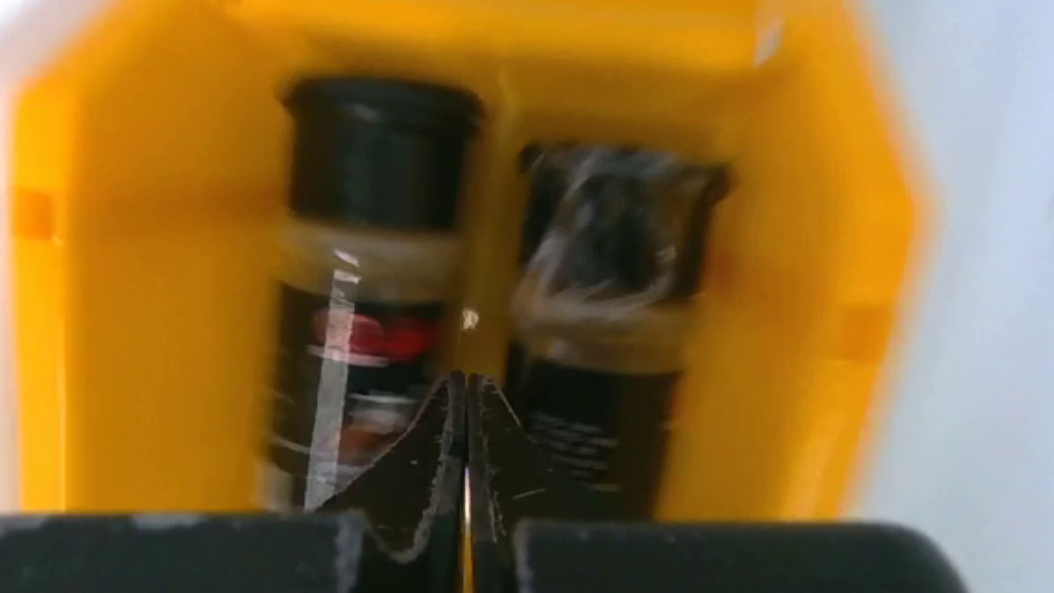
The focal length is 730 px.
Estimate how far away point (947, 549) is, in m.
0.17
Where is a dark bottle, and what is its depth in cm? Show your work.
Location: (368, 244)
Edge pixels: (279, 290), (446, 304)
Apparent size = √((446 - 279)² + (304 - 290)²) = 168 px
Real size ≈ 3.5 cm
Depth = focal length × real size / apparent size = 730 × 3.5 / 168 = 15.2 cm
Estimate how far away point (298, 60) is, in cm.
14.6
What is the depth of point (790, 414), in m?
0.12
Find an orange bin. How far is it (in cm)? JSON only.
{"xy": [152, 141], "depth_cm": 12.7}
